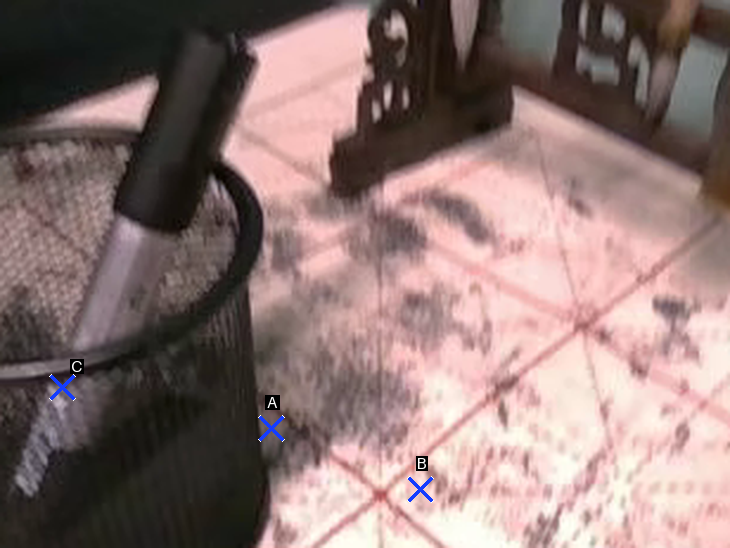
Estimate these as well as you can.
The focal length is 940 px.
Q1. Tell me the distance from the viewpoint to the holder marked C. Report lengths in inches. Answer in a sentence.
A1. The camera is 7 inches from the holder marked C.

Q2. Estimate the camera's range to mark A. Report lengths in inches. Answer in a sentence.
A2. The depth is 11 inches.

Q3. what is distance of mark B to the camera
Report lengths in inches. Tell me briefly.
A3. Roughly 11 inches.

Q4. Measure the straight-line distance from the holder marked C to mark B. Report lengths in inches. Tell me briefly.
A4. 5 inches or so.

